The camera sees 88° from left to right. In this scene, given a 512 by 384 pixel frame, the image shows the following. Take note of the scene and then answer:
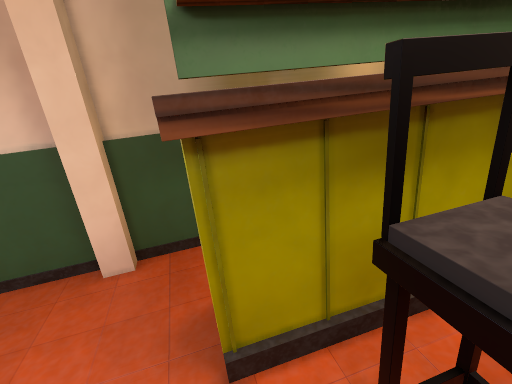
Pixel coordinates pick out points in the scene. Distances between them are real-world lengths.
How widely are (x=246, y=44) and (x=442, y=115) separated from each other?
954 millimetres

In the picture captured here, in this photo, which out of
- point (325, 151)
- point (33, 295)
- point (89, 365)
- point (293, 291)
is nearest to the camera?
point (325, 151)

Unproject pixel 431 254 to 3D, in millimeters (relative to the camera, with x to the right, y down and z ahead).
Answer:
(303, 108, 461)

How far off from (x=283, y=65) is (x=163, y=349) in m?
1.586

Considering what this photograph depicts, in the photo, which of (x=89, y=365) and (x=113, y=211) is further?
(x=113, y=211)

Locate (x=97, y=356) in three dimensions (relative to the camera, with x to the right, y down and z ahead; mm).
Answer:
(-789, 819, 1328)

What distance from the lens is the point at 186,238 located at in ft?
7.179

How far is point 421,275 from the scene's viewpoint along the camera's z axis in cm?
46.5

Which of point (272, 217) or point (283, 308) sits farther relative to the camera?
point (283, 308)

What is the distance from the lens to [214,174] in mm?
893

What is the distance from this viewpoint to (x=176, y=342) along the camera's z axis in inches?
53.47

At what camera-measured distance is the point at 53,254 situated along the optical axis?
1927mm

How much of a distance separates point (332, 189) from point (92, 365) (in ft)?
4.583

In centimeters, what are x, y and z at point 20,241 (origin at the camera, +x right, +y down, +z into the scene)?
(-162.4, 34.1, 183.9)

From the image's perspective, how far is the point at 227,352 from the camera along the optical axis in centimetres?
114.1

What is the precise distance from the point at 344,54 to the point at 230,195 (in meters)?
1.142

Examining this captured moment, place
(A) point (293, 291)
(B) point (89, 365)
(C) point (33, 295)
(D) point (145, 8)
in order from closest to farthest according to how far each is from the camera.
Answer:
(A) point (293, 291) → (B) point (89, 365) → (D) point (145, 8) → (C) point (33, 295)

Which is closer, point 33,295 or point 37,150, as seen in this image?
point 37,150

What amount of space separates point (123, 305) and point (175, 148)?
109.0 cm

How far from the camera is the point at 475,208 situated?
22.74 inches

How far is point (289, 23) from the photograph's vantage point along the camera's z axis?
137.4cm

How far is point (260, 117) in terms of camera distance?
738 mm

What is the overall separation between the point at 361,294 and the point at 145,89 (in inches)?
72.01
